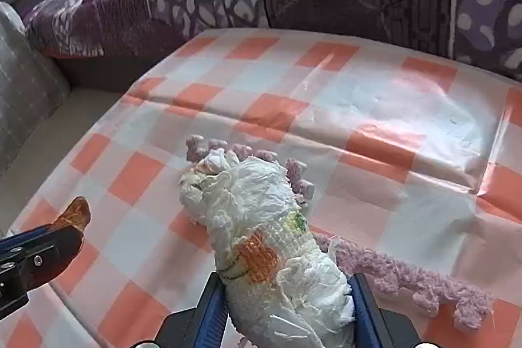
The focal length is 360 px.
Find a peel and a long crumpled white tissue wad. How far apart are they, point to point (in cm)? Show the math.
Peel: pixel (75, 214), depth ≈ 20.3 cm
Long crumpled white tissue wad: pixel (272, 247), depth ≈ 10.8 cm
Offset in the image plane ≈ 13.1 cm
Depth offset = 20.3 - 10.8 = 9.5 cm
Straight-line distance = √(offset in the image plane² + depth offset²) = √(13.1² + 9.5²) = 16.2 cm
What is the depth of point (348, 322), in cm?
9.8
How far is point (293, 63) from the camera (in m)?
0.39
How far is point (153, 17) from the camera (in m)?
0.61
